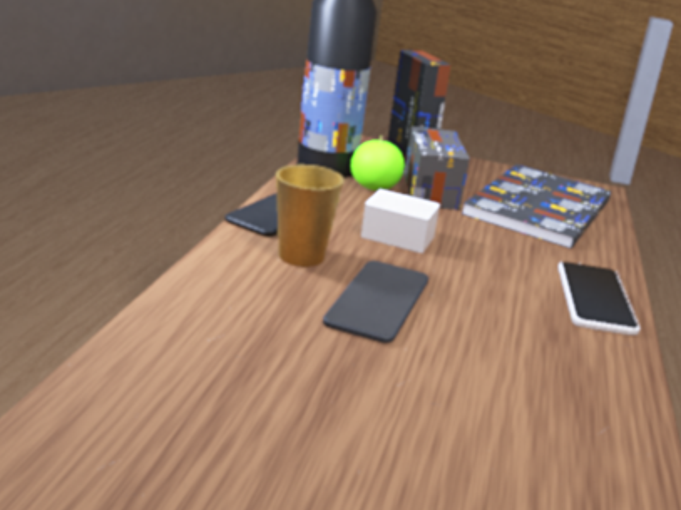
Let me know the depth of the box at (435,168). Answer in centimetres. Tell me briefly. Somewhere near 101.0 centimetres.
Let me know the depth of the surface at (342,69). Answer in centimetres. Tell me briefly. Somewhere near 102.2 centimetres.
Let me know the depth of the phone at (377,301). Answer in centimetres. Tell me briefly. Somewhere near 77.3 centimetres.
